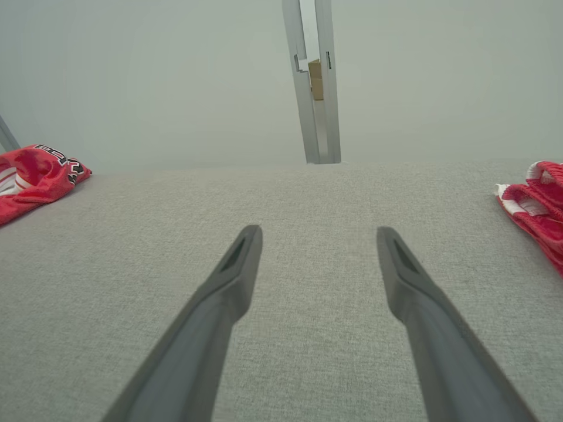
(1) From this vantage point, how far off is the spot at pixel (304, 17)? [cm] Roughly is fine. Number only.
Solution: 61
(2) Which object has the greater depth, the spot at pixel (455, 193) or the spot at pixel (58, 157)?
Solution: spot at pixel (58, 157)
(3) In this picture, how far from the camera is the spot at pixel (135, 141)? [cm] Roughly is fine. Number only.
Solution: 88
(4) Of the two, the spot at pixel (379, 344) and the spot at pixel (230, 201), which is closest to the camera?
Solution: spot at pixel (379, 344)
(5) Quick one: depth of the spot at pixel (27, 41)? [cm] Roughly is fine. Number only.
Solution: 79
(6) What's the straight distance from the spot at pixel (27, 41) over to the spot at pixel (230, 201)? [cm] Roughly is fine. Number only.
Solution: 85
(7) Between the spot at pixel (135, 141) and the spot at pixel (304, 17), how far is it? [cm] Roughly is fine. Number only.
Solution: 59
